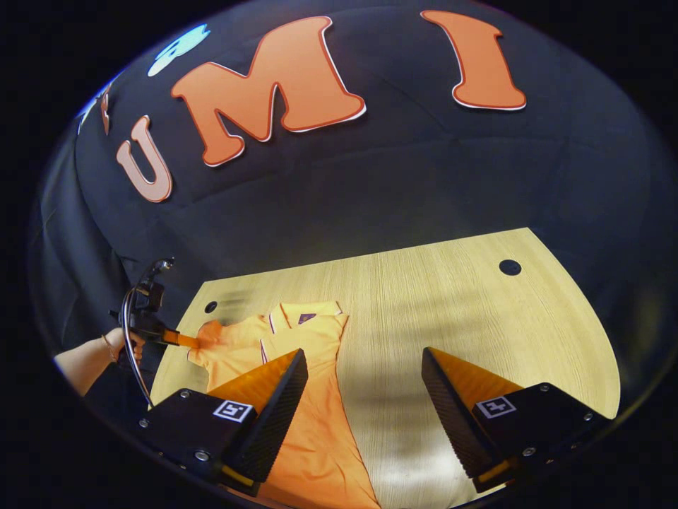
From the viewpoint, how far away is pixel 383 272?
528 millimetres

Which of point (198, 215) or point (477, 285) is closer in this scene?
point (477, 285)

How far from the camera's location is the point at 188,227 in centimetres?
56.4

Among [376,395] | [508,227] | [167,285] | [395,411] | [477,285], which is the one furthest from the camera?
[167,285]

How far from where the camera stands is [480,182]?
385 millimetres

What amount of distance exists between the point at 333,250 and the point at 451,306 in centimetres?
33.6

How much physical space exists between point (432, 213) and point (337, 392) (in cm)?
45.2

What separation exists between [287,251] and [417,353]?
1.433ft

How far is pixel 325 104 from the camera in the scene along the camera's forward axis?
30.7cm

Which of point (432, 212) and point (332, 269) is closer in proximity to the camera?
point (432, 212)

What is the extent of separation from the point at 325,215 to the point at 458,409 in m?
0.482

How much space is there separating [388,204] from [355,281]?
21.5cm

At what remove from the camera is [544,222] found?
41.9cm

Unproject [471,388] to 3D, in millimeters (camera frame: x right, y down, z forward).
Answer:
(63, 74, 78)

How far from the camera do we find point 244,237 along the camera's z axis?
580 mm

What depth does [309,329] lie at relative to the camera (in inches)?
17.34

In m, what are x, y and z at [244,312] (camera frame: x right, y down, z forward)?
(-0.260, 0.175, 0.559)

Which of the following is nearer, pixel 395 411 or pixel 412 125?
pixel 395 411

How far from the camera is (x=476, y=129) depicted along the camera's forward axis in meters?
0.301

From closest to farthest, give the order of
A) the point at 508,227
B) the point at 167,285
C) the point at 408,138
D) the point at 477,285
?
the point at 408,138 → the point at 477,285 → the point at 508,227 → the point at 167,285

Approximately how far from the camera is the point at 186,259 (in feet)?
2.188

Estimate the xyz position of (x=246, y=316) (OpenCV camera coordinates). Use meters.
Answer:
(-0.248, 0.181, 0.544)

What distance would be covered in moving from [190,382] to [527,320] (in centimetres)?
75.3
